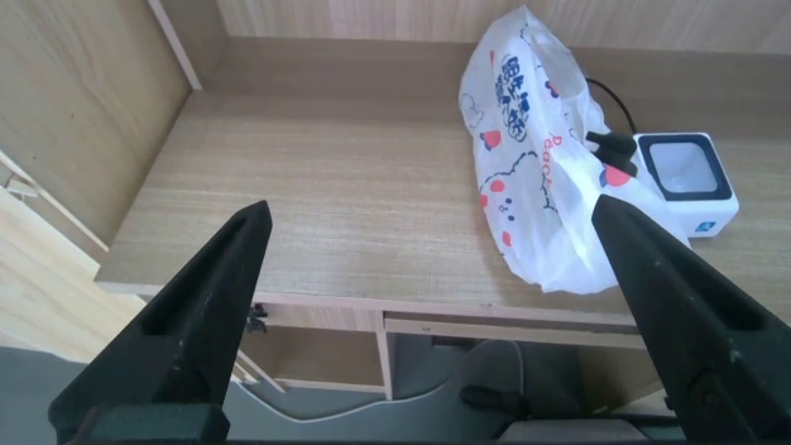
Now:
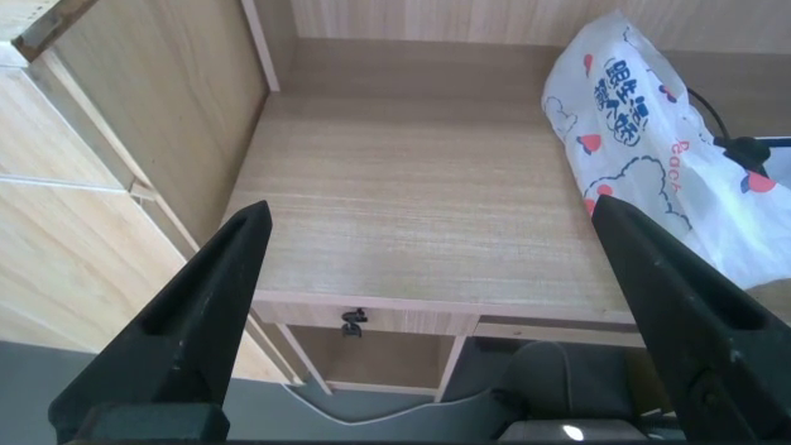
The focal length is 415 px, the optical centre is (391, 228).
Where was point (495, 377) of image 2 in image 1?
[449, 374]
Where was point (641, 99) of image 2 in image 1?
[525, 94]
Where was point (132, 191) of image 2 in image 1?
[9, 187]
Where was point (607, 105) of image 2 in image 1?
[502, 101]
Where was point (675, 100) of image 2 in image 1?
[557, 95]
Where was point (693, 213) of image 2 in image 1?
[562, 207]
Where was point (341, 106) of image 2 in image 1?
[261, 104]
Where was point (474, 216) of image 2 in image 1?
[374, 212]
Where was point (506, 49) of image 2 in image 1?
[433, 47]
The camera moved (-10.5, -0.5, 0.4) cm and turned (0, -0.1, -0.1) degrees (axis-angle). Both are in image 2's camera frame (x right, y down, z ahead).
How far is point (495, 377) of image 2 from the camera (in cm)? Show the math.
In image 1: (449, 374)
Lens distortion: small
Corrected for the turn = (449, 374) rotated by (0, 0.1, 0.1) degrees = (449, 374)
Parallax in x = 449 − 495 = -46 px
Pixels from centre = 449 − 391 = 58 px
Depth = (focal length × move right − pixels from centre × move ahead) ÷ parallax = (415 × (-10.5) − 58 × 0.4) ÷ (-46) = (-4357.5 − 23.2) ÷ (-46) = -4380.7 ÷ (-46) = 95.2 cm
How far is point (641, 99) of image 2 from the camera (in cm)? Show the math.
In image 1: (525, 94)
Lens distortion: small
Corrected for the turn = (525, 94) rotated by (0, 0.1, 0.1) degrees = (526, 94)
Parallax in x = 526 − 641 = -115 px
Pixels from centre = 526 − 391 = 135 px
Depth = (focal length × move right − pixels from centre × move ahead) ÷ parallax = (415 × (-10.5) − 135 × 0.4) ÷ (-115) = (-4357.5 − 54) ÷ (-115) = -4411.5 ÷ (-115) = 38.4 cm
